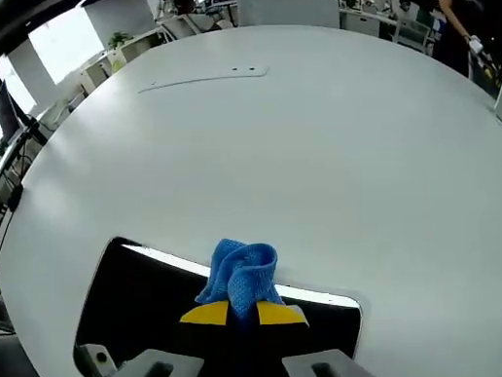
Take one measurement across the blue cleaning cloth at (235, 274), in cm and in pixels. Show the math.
Physical span: about 4.2 cm
Edge pixels: (211, 265), (277, 291)
Span in pixels = sqrt((277 - 211)^2 + (291 - 265)^2) = 71 px
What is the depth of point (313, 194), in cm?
16.6
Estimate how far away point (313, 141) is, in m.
0.197
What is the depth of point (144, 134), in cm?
27.8
